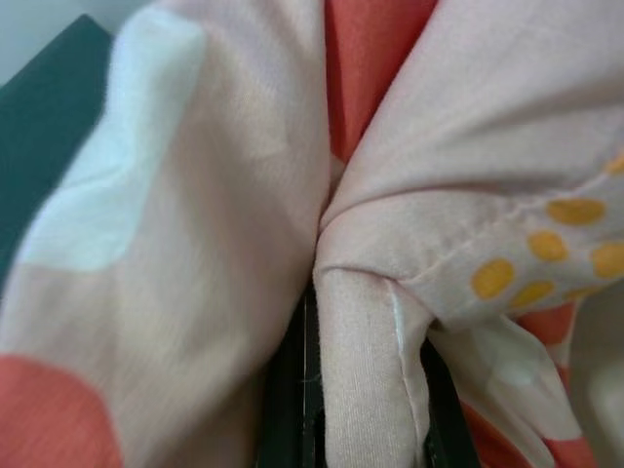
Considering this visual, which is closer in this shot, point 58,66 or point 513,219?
point 513,219

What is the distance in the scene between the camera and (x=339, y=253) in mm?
70

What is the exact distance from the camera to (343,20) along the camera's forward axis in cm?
7.8

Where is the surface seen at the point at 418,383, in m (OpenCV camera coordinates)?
(0.017, 0.025, 0.064)

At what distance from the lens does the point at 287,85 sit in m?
0.08

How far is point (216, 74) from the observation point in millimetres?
69

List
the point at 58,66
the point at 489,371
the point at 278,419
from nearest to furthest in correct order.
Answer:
the point at 278,419
the point at 489,371
the point at 58,66

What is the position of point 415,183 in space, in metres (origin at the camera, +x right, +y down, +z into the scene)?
(0.018, -0.008, 0.068)

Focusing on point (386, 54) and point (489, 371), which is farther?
point (489, 371)

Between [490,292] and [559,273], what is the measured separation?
0.48 inches

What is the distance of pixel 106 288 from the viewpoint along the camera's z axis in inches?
2.36

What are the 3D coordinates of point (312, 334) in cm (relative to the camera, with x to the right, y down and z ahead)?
(0.0, 1.9, 7.1)

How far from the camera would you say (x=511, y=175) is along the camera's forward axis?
0.06m

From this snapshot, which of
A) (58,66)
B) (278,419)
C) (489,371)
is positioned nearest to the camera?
(278,419)

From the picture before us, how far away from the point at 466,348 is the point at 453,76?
0.06 meters

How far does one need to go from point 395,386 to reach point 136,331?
0.04m

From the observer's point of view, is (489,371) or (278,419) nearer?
(278,419)

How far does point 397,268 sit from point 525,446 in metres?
0.07

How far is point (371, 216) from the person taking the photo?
70mm

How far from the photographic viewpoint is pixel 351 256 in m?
0.07

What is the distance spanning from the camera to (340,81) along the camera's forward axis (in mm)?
80

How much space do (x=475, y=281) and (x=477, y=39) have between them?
4.1 cm

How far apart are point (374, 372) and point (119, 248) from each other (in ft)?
0.15
